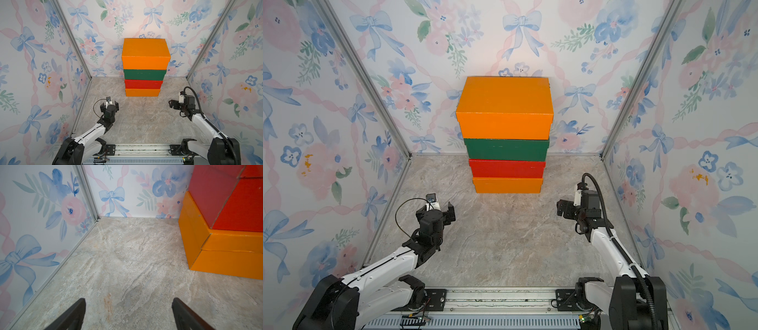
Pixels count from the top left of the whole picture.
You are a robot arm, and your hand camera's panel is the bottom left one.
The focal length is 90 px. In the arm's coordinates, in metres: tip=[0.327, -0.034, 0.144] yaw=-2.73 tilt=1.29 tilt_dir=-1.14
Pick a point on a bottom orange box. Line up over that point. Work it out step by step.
Bottom orange box: pixel (227, 262)
Spot straight below the gripper: (135, 327)
Error right in the image ≈ 0.213 m
Error up in the image ≈ 0.096 m
Image right, in the arm's axes = (cos(yaw), sin(yaw)) = (cos(-2.73), sin(-2.73)) = (-0.916, -0.400)
Image up, in the arm's axes = (-sin(yaw), cos(yaw)) = (0.400, -0.916)
Move = error right × image right + error up × image up = 0.213 × (-0.916, -0.400) + 0.096 × (0.400, -0.916) = (-0.157, -0.173) m
Target = tip + move = (0.327, -0.034) + (-0.157, -0.173) = (0.170, -0.207) m
Distance to move = √((-0.157)² + (-0.173)²) = 0.234 m
Lined up to begin with (within 0.02 m)? 0.234 ≥ 0.02, so no
